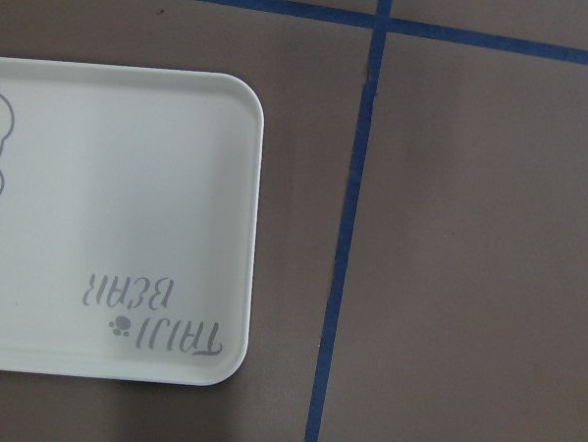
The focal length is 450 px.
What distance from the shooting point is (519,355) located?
0.343m

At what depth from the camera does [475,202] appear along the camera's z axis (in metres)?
0.337

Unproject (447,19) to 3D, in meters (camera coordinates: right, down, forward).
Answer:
(0.112, -0.148, 0.330)

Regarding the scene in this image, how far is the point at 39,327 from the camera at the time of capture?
0.339 m

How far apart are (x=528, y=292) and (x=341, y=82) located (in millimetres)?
211

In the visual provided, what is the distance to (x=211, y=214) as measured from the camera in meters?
0.335

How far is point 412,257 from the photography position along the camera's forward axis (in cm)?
33.9

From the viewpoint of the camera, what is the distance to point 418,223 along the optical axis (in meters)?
0.338

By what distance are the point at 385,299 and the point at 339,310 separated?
1.41 inches

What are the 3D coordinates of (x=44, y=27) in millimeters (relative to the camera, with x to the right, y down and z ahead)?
(-182, -141, 330)

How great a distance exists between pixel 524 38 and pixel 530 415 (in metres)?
0.283

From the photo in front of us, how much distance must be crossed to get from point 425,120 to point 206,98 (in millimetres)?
162

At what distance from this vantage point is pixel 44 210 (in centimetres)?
33.5

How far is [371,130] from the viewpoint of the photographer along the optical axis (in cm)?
33.4

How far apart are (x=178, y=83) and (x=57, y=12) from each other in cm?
10.3

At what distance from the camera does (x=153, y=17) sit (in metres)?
0.330

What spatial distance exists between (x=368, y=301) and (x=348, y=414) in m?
0.088

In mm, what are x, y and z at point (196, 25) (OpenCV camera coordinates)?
(-71, -143, 330)
